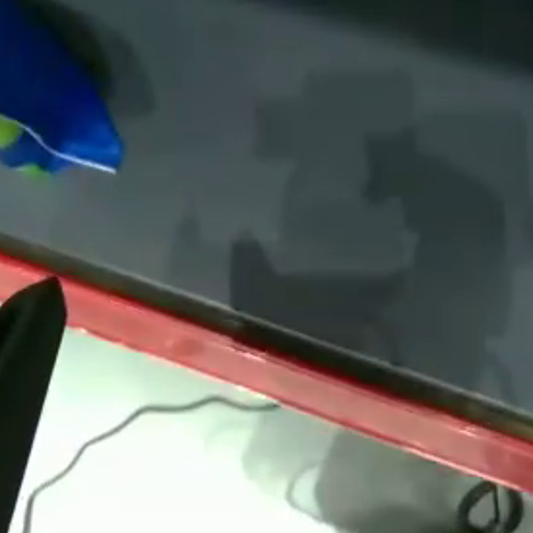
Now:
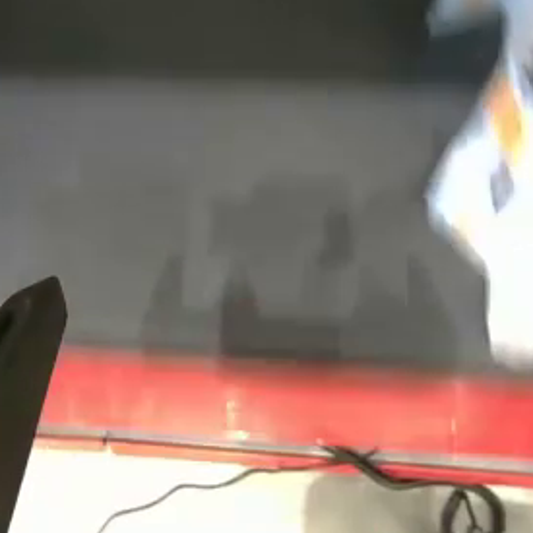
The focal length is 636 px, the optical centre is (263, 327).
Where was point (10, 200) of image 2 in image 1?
[202, 138]
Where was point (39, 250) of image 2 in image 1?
[223, 207]
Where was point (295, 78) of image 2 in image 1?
out of view
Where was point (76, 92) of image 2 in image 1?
[304, 24]
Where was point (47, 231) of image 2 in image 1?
[236, 187]
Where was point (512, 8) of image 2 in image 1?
out of view
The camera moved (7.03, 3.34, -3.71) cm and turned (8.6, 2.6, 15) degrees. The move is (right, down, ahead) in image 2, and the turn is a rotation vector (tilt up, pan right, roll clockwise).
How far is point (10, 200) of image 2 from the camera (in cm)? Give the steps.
In image 1: (202, 138)
Lens distortion: small
Corrected for the turn = (202, 138) rotated by (-8.6, -2.6, -15) degrees = (142, 261)
Disparity in x = 142 - 10 = 132 px
Pixels from centre = 142 - 263 = -121 px
Depth = (focal length * move right - pixels from centre * move ahead) / disparity = (636 * 7.03 - (-121) * (-3.71)) / 132 = (4471.08 - 448.91) / 132 = 4022.17 / 132 = 30.5 cm
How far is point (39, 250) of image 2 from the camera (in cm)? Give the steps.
In image 1: (223, 207)
Lens distortion: small
Corrected for the turn = (223, 207) rotated by (-8.6, -2.6, -15) degrees = (178, 320)
Disparity in x = 178 - 39 = 139 px
Pixels from centre = 178 - 263 = -85 px
Depth = (focal length * move right - pixels from centre * move ahead) / disparity = (636 * 7.03 - (-85) * (-3.71)) / 139 = (4471.08 - 315.35) / 139 = 4155.73 / 139 = 29.9 cm
